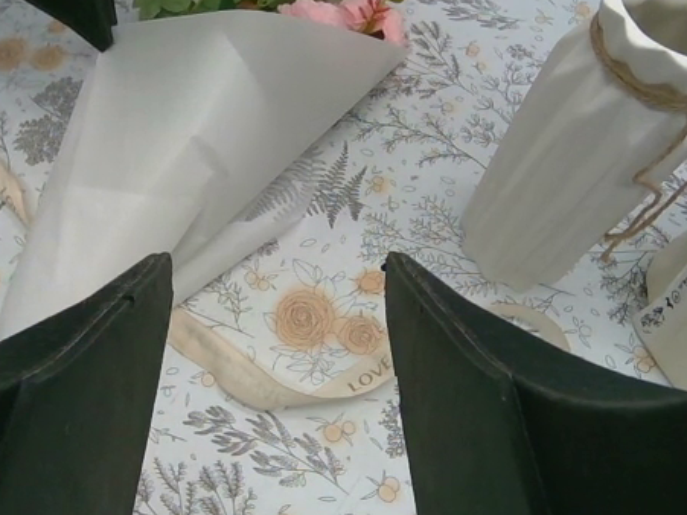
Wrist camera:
**Suppose you trimmed away the right half of the picture. Would most of the paper at pixel (198, 105) remain?
[A] no
[B] yes**
[B]

**Moving sideways at a steady speed, the vase at pixel (680, 25) would exit the picture slowest by heading which way, left or right?
[A] left
[B] right**
[A]

